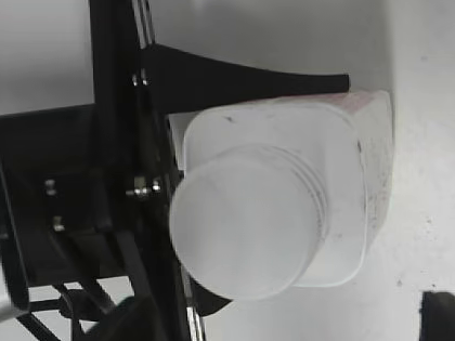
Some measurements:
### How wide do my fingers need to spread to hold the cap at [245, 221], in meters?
0.044 meters.

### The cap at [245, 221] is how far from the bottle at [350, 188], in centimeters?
3.7 centimeters.

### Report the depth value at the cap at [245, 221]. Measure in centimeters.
14.3 centimeters.

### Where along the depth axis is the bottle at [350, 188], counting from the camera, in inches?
6.4 inches.

